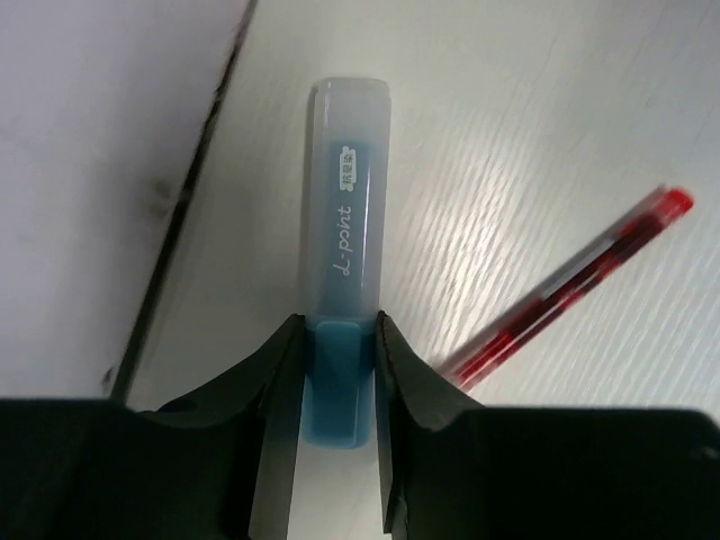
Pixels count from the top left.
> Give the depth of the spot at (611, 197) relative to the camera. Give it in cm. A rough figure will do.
15 cm
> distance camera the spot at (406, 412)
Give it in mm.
72 mm
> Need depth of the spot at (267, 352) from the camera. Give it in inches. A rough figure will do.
4 in
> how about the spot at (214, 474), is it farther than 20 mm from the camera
Yes
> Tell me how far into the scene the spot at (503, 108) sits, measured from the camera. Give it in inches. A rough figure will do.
6 in
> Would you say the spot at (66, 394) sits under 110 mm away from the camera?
No
